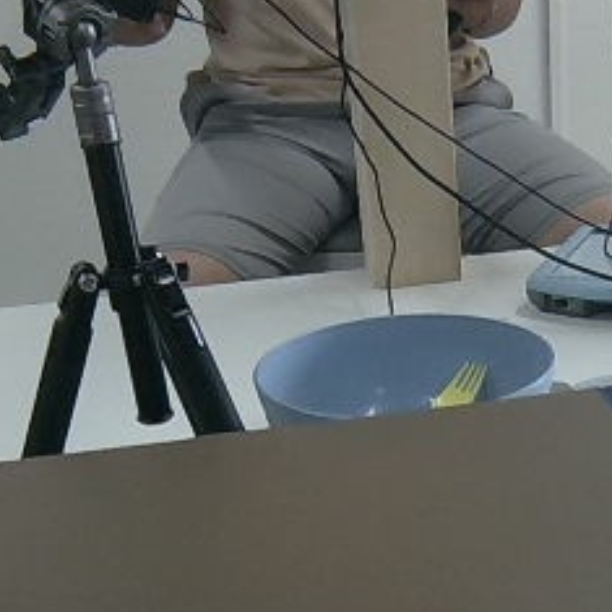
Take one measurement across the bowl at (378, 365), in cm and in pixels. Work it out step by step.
True size ~ 19.3 cm
Edge pixels: (257, 381), (549, 345)
Size in the image = sqrt((549 - 257)**2 + (381 - 345)**2) = 294 px
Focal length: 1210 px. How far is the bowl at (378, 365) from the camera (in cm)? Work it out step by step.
Depth = focal length * true size / size in the image = 1210 * 19.3 / 294 = 79.4 cm
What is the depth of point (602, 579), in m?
0.512
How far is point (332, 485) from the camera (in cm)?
61.3
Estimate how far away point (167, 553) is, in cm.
55.8
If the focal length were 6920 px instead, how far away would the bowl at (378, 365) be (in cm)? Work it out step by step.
Depth = focal length * true size / size in the image = 6920 * 19.3 / 294 = 454.3 cm
